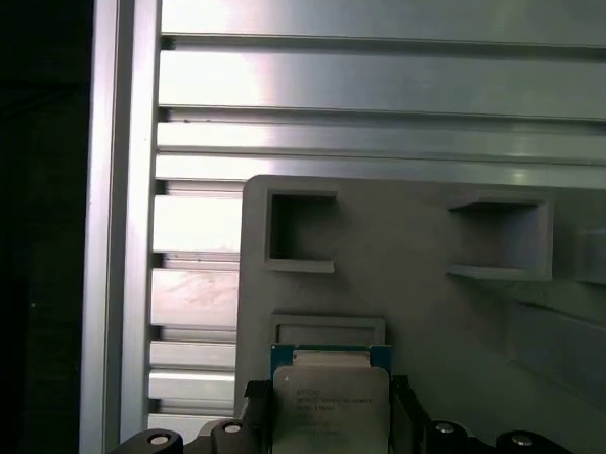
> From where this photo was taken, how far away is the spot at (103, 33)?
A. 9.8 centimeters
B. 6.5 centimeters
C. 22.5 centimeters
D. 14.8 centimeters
C. 22.5 centimeters
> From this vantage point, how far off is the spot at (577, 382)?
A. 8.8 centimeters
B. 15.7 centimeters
B. 15.7 centimeters
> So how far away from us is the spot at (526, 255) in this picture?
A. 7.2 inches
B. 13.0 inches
A. 7.2 inches
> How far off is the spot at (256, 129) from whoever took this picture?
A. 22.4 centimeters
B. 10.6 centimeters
A. 22.4 centimeters
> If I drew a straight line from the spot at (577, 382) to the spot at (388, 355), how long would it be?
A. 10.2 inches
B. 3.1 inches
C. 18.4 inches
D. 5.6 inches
B. 3.1 inches
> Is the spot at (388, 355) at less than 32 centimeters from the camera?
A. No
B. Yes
B. Yes
